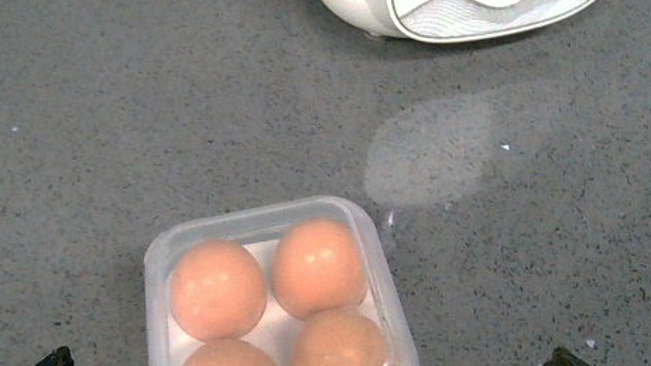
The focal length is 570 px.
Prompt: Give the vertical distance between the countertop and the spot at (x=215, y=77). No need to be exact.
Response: 0 centimetres

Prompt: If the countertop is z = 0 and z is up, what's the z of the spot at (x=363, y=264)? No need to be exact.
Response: 6 centimetres

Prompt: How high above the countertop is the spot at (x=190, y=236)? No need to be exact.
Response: 6 centimetres

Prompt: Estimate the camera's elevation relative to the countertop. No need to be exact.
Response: 25 centimetres

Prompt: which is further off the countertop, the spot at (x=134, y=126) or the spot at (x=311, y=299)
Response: the spot at (x=311, y=299)

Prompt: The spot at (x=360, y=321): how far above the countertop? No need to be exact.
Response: 6 centimetres

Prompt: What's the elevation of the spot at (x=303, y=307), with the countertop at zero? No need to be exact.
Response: 5 centimetres

